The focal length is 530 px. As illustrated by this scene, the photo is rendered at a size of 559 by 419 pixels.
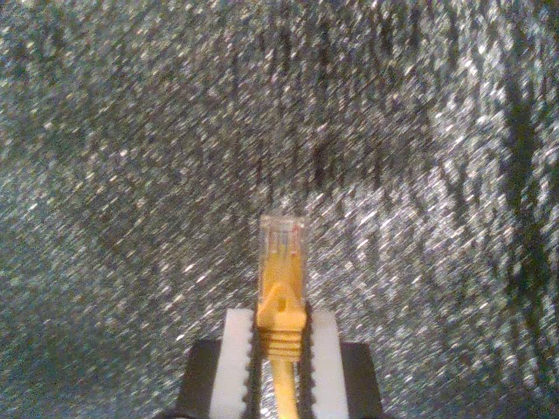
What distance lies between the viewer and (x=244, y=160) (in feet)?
0.914

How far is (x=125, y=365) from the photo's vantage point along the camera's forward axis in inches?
12.23

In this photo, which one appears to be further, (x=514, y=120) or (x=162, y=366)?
(x=162, y=366)

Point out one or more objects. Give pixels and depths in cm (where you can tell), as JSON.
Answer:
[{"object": "yellow cable", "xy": [281, 301]}, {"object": "black foam mat", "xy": [130, 175], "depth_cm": 28.2}]

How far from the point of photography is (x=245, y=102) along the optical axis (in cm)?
27.0

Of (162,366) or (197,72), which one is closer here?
(197,72)

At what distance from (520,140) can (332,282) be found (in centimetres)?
12.2

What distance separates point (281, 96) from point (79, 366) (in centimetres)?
19.4

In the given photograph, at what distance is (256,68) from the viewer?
26.5 centimetres

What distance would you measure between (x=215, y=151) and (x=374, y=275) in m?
0.110

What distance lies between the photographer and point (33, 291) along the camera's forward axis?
0.988 feet

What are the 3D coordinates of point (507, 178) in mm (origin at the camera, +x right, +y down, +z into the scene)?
(114, -15, 277)

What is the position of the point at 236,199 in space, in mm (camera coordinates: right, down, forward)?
(-27, -4, 285)

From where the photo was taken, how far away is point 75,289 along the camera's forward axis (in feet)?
0.984

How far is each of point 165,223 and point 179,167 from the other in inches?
1.29

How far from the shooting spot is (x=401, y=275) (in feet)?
0.965

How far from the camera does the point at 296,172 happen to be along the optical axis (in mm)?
280
